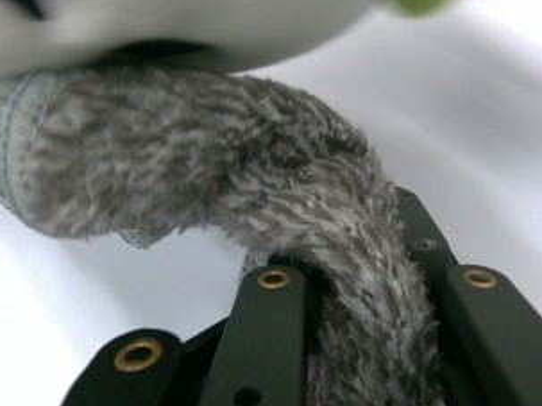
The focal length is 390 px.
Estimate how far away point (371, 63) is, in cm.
18.3
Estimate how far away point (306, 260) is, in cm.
7.7
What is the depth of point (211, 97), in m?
0.082
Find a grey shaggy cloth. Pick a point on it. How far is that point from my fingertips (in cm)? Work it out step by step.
Where the fingertips would meet: at (352, 217), depth ≈ 11.2 cm
Grey shaggy cloth: at (152, 151), depth ≈ 7.7 cm
Forward = object depth − fingertip depth = 7.7 − 11.2 = -3.5 cm
Right of the fingertips ≈ -4.2 cm
Down from the fingertips ≈ -1.5 cm
Distance = √(forward² + right² + down²) = √((-3.5)² + (-4.2)² + (-1.5)²) = 5.7 cm
